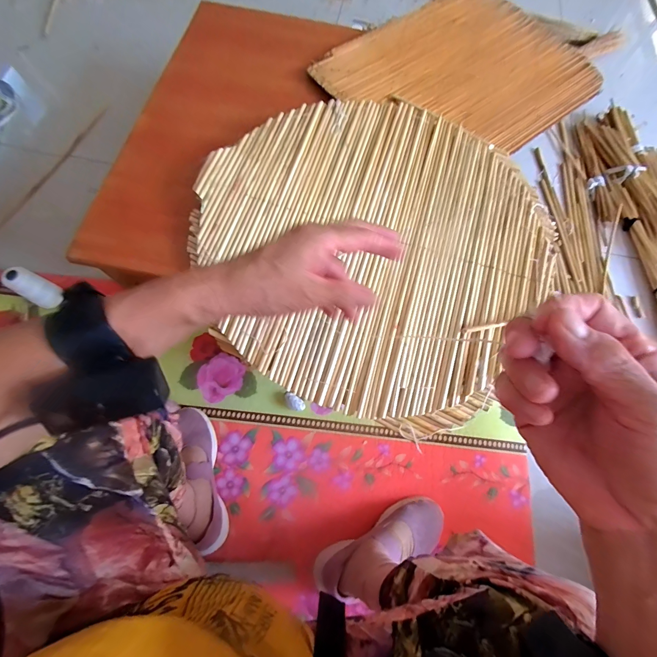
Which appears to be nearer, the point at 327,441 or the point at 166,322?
the point at 166,322

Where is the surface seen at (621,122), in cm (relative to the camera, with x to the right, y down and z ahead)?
(82.3, -57.7, 91.3)

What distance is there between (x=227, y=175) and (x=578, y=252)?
2.795 feet

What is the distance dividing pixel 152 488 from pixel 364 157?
57.8cm

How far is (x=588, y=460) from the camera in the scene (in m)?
0.171

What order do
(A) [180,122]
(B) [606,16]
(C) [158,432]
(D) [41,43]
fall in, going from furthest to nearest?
(B) [606,16] → (D) [41,43] → (A) [180,122] → (C) [158,432]

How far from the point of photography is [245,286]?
23.2 centimetres

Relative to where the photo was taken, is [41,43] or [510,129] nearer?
[510,129]

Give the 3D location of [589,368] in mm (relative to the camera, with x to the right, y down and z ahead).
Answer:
(122, 19, 152)

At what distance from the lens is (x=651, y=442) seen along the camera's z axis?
0.460ft

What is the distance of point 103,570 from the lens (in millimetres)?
301

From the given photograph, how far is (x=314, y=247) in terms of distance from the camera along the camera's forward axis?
24.4 cm

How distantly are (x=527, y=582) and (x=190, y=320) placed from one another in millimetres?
347

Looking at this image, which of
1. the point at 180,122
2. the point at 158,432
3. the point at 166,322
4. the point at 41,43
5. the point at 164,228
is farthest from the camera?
the point at 41,43

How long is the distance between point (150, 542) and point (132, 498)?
57 millimetres

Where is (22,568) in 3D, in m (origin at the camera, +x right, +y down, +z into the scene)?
(-0.249, 0.195, 0.265)

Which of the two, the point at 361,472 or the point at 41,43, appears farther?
the point at 41,43

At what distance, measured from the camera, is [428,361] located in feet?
1.584

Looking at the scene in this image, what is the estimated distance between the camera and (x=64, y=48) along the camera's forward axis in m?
0.956

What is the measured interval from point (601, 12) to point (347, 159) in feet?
4.580

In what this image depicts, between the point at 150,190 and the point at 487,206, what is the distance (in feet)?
1.903

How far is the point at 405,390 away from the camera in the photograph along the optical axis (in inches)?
18.52

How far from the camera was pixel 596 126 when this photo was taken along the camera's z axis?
3.047 feet
